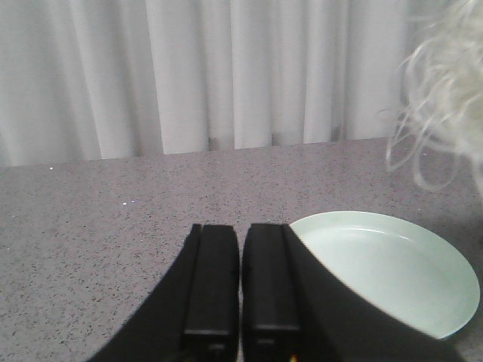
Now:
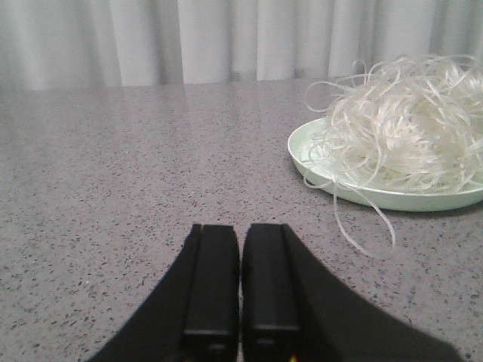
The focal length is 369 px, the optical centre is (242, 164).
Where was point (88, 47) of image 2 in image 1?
[65, 118]
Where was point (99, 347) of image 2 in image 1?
out of view
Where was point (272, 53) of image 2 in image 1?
[249, 122]
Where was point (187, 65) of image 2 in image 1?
[166, 135]
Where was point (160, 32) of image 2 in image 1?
[138, 103]
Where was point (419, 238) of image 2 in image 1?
out of view
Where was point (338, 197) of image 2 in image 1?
hidden
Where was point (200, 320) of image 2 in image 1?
on the gripper
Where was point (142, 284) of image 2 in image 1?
out of view
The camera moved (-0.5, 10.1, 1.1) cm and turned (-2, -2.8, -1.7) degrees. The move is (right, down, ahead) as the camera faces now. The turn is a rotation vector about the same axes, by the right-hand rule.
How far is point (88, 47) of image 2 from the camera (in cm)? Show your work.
In image 1: (65, 118)
Lens distortion: small
With the camera's turn undone = (65, 118) rotated by (2, 2.8, 1.7) degrees = (87, 101)
Shift in y = 101 - 47 = 54 px
Pixels from centre = 101 - 164 = -63 px
Depth = (focal length · move down - pixels from centre · move ahead) / shift = (369 · 10.1 - (-63) · 1.1) / 54 = (3726.9 - (-69.3)) / 54 = 3796.2 / 54 = 70.3 cm
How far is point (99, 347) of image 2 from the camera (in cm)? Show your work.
In image 1: out of view, so can't triangulate
Estimated depth ≈ 18.1 cm
